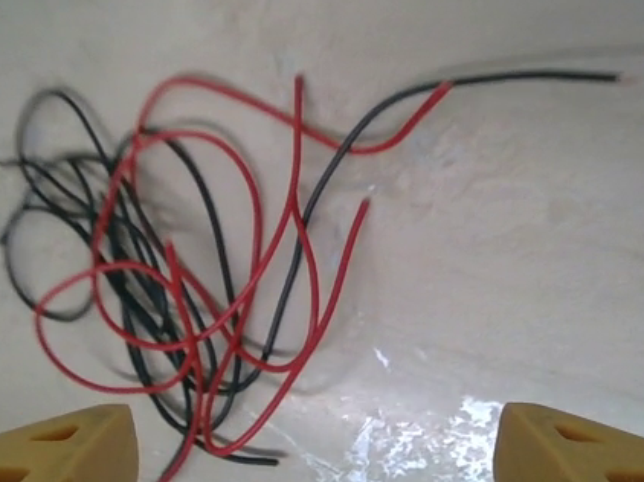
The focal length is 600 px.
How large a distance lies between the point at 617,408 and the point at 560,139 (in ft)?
0.31

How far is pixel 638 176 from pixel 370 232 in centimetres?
9.9

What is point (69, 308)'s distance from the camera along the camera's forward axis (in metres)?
0.34

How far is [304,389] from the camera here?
0.27m

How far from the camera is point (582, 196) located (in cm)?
20.8

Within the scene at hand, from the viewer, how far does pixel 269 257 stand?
251 millimetres

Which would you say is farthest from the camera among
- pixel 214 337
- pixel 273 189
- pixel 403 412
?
pixel 214 337

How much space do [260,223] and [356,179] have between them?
50 millimetres

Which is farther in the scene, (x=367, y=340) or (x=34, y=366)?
(x=34, y=366)

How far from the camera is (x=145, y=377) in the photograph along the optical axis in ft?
1.00

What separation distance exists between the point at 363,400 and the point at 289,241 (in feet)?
0.24

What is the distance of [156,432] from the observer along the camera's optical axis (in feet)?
1.02

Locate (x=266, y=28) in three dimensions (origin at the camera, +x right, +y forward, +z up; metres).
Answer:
(-0.025, 0.263, 0.095)

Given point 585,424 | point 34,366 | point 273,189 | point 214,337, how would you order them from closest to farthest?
point 585,424 → point 273,189 → point 214,337 → point 34,366

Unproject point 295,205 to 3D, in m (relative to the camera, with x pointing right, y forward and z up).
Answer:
(-0.011, 0.251, 0.015)

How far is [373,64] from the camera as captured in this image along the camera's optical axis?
0.24 m

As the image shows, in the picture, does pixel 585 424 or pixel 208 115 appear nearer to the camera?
pixel 585 424

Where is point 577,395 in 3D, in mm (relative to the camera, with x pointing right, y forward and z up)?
(90, 214, -54)

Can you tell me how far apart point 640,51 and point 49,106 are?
11.52 inches

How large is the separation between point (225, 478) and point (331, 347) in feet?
0.30

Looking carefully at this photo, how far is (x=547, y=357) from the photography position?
0.714 ft

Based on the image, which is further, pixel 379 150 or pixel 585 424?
pixel 379 150

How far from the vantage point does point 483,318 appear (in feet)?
0.75
